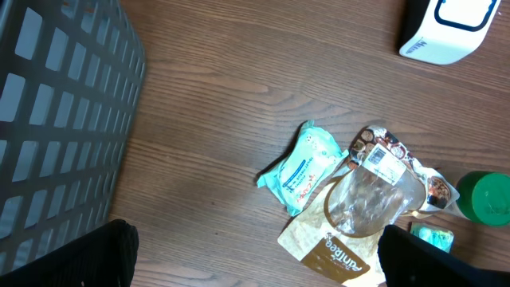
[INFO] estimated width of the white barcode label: 4.9cm
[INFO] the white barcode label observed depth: 35.7cm
